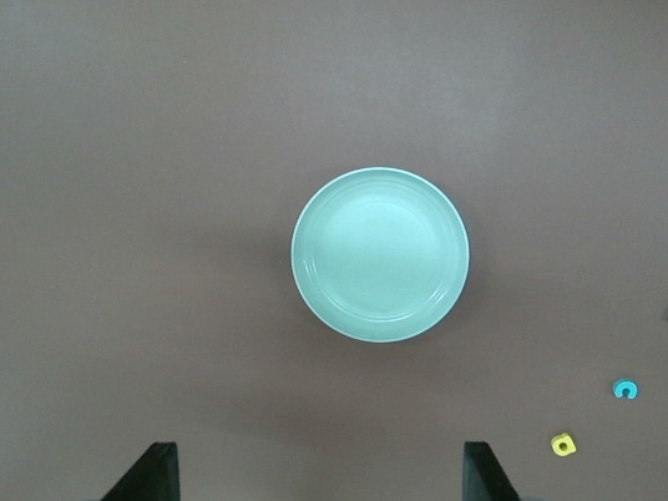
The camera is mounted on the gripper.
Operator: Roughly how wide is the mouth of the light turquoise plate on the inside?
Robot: 18cm
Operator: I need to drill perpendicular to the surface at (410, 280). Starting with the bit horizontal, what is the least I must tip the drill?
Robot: 88°
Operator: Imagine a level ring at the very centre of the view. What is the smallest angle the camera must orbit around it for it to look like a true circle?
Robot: 12°
